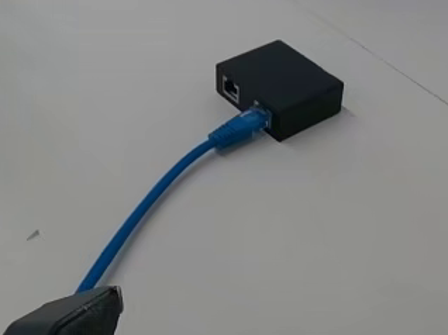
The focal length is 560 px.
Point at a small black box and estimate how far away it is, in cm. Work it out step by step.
Location: (274, 76)
Edge pixels: (240, 55), (321, 120)
Apparent size = √((321 - 240)² + (120 - 55)²) = 104 px
Actual size ≈ 5.8 cm
Depth = focal length · actual size / apparent size = 560 · 5.8 / 104 = 31.2 cm
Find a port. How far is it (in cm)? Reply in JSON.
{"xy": [233, 90], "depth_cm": 29.7}
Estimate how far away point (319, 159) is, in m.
0.277
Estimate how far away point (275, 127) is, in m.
0.278
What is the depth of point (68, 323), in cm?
7.8
